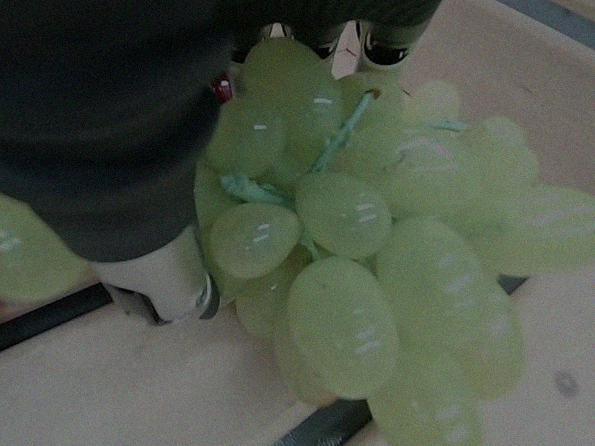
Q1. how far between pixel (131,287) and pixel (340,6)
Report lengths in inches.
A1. around 3.0 in

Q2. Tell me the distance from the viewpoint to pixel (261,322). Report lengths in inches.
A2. around 5.1 in

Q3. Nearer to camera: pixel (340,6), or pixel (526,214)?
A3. pixel (340,6)

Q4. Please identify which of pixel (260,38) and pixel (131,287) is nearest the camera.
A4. pixel (131,287)

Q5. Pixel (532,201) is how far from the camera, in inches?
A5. around 5.1 in

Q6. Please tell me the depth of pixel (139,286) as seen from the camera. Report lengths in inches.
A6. around 3.2 in

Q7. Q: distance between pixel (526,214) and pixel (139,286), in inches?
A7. around 4.8 in

